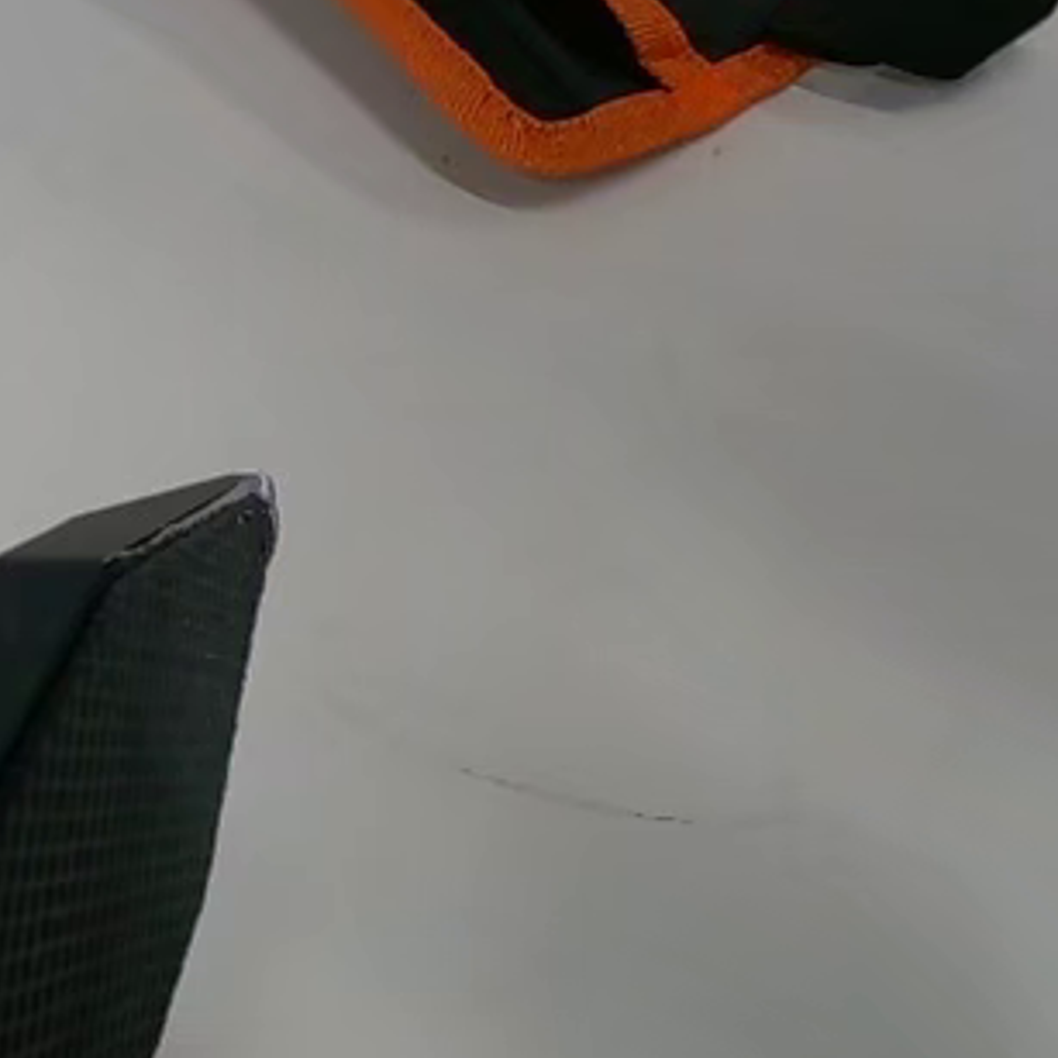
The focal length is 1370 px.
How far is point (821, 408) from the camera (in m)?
0.20
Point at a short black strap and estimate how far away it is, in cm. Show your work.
Location: (908, 15)
Edges: (769, 25), (1048, 12)
Size in the image = sqrt((1048 - 769)**2 + (25 - 12)**2) = 279 px
True size ~ 4.8 cm
Distance from the camera = focal length * true size / size in the image = 1370 * 4.8 / 279 = 23.6 cm
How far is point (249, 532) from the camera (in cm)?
9.9
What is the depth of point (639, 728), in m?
0.17
